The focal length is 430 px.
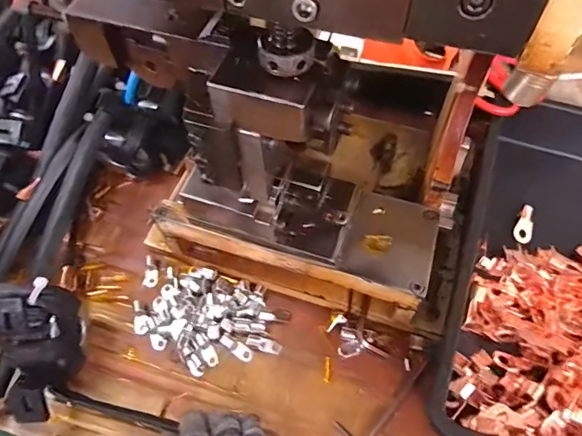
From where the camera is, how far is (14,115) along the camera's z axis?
48.6 centimetres

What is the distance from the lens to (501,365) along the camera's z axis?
0.37 meters

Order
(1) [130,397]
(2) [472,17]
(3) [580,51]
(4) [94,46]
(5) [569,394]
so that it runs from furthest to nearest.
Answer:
1. (3) [580,51]
2. (1) [130,397]
3. (5) [569,394]
4. (4) [94,46]
5. (2) [472,17]

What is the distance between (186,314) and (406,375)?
0.21 m

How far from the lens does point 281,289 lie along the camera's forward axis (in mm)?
417

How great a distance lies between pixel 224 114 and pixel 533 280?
331mm

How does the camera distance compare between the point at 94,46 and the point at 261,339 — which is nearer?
the point at 94,46

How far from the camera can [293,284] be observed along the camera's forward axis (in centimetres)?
41.6

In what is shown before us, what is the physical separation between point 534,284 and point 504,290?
28mm

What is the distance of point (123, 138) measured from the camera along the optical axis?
1.512 ft

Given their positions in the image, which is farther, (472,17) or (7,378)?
(7,378)

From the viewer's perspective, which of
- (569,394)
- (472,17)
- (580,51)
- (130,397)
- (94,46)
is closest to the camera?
(472,17)

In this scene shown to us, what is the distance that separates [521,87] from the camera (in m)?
0.28

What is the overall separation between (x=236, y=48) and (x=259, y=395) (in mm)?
285

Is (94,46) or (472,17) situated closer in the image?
(472,17)

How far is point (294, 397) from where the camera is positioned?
0.37 metres

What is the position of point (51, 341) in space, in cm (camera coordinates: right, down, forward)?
(-19.1, 9.9, 34.3)

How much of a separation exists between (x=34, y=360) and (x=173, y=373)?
11.1cm

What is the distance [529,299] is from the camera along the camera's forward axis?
0.39 m

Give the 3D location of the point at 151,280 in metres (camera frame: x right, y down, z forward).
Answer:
(-0.141, 0.063, 0.436)

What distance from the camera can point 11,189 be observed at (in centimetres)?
44.8

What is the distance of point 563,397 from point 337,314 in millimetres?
192

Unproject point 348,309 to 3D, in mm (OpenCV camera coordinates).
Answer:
(53, 85, 401)
